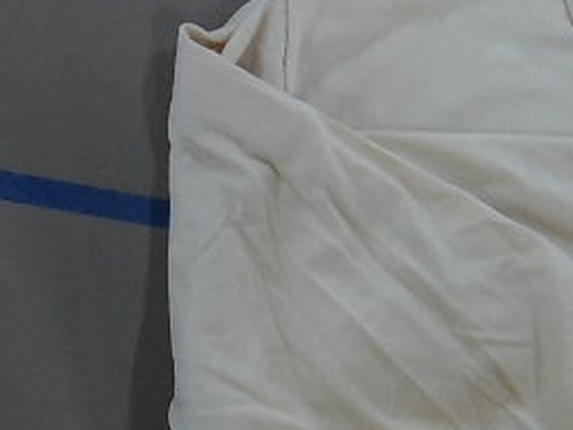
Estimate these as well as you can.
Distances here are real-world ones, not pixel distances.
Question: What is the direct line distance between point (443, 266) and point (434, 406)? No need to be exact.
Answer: approx. 5 cm

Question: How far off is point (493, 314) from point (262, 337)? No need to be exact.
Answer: approx. 8 cm

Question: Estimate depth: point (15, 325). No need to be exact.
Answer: approx. 30 cm

